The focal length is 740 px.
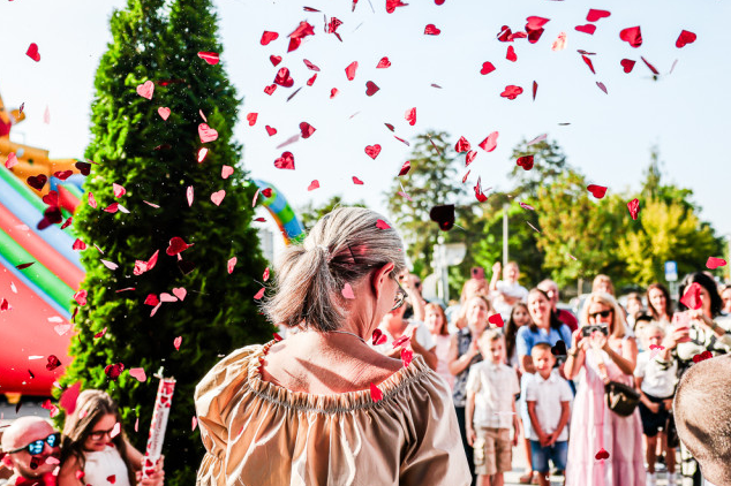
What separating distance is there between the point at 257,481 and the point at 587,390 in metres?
5.02

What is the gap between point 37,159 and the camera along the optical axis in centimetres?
1393

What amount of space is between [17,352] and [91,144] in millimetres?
9483

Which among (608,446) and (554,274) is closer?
(608,446)

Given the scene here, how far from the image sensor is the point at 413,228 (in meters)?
52.9

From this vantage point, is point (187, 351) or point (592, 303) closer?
point (187, 351)

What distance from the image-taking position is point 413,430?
6.75 feet

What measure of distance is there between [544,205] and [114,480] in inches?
1425

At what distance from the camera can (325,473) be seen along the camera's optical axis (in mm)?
2042

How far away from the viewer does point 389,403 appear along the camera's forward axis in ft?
6.79

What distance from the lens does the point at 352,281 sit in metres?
2.19

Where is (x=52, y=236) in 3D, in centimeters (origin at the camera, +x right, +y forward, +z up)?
(-512, 1238, 10)

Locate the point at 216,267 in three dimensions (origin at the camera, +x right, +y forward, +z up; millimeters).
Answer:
(-899, 4524, -152)

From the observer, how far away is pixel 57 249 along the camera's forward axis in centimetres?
1229

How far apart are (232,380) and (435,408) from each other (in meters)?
0.64

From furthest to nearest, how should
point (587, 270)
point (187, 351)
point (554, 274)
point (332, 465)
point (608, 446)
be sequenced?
1. point (554, 274)
2. point (587, 270)
3. point (608, 446)
4. point (187, 351)
5. point (332, 465)

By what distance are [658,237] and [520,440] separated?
33059 mm

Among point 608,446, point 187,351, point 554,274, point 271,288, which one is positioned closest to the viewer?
point 271,288

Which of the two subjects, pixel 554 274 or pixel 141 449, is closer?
pixel 141 449

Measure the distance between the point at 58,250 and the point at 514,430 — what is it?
8.17 m

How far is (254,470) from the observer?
6.97ft

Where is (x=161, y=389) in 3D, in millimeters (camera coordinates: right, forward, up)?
(-945, 3481, -686)

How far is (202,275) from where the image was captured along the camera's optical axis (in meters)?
4.51
